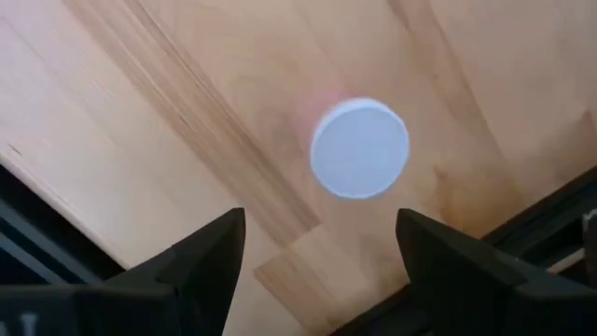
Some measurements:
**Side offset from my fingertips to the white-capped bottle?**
0.5 cm to the right

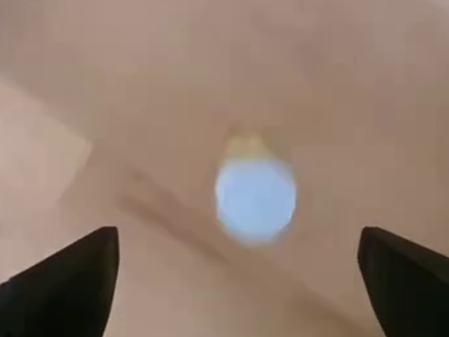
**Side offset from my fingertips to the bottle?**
0.5 cm to the right

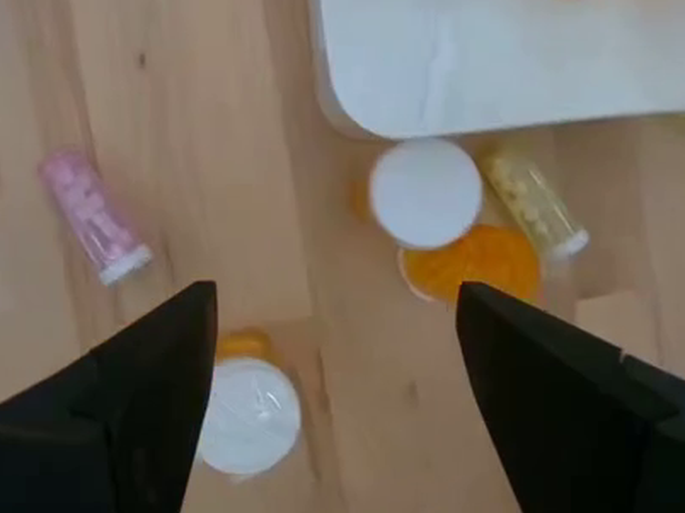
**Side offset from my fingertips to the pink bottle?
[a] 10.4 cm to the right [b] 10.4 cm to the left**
b

